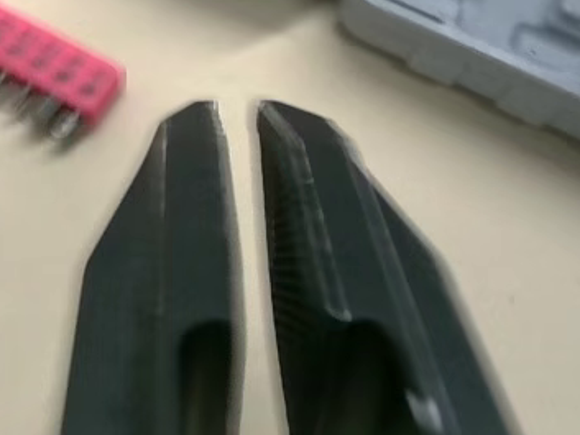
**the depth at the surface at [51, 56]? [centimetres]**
17.6

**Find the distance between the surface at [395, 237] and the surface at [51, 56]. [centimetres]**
14.1

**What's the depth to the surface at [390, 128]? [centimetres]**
17.7

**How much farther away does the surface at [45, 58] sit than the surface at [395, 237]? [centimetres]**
10.7

